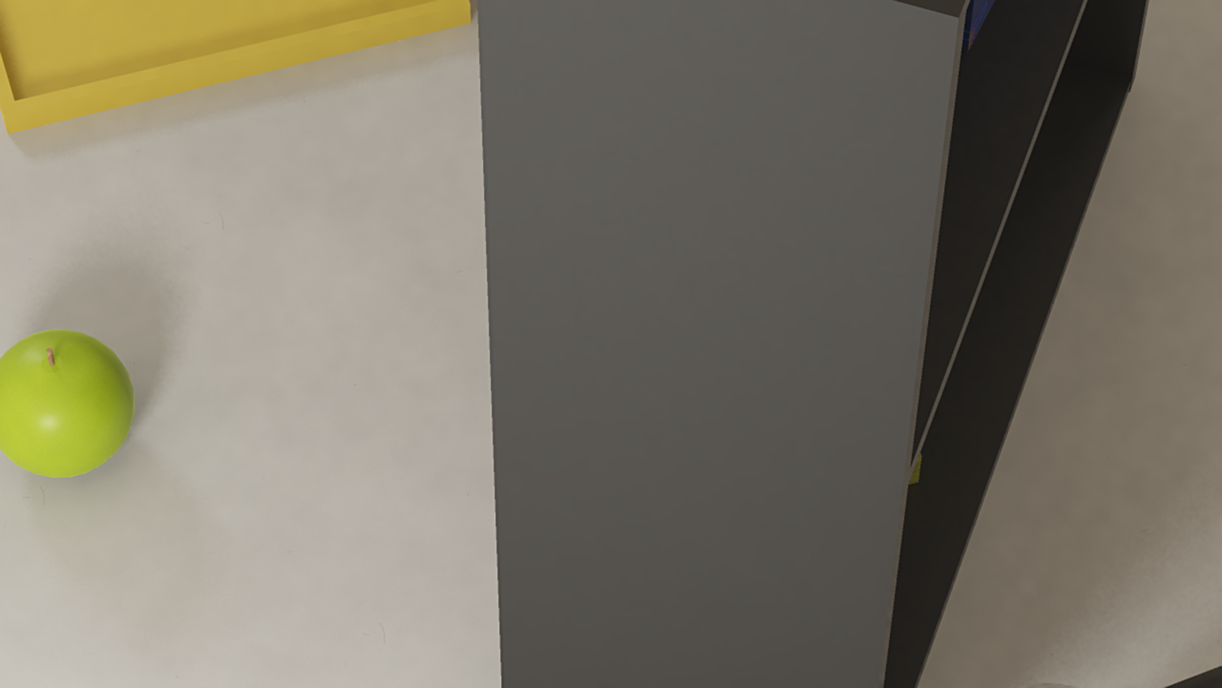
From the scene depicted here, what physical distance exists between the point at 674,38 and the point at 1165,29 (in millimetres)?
686

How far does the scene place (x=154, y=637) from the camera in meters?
1.650

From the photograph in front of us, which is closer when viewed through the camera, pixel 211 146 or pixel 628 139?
pixel 628 139

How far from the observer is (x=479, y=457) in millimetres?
1705

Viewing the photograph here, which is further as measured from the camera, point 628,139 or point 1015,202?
point 1015,202

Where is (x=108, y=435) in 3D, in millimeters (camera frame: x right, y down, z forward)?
(-216, 39, 1666)

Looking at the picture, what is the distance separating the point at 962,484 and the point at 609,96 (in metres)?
0.486

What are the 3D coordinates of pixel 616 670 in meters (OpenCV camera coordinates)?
(0.002, 0.129, 1.536)

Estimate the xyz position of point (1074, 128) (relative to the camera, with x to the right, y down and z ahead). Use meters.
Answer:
(0.216, -0.100, 1.802)

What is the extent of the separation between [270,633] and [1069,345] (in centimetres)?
38.3

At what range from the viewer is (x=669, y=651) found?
151.0 centimetres

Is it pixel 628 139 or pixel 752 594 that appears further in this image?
pixel 752 594

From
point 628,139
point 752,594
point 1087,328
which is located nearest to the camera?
point 628,139

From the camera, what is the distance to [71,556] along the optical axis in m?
1.673

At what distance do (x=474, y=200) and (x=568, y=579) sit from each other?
1.105 ft

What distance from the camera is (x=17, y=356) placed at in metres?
1.666

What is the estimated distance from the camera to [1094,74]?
5.973ft

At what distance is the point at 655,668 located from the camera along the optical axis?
152.4cm

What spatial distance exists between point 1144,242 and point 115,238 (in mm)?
472

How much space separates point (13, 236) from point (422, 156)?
0.192 meters

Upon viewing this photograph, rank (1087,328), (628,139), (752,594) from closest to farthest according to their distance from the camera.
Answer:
1. (628,139)
2. (752,594)
3. (1087,328)

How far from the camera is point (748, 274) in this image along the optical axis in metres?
1.297

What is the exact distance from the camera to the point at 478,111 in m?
1.818
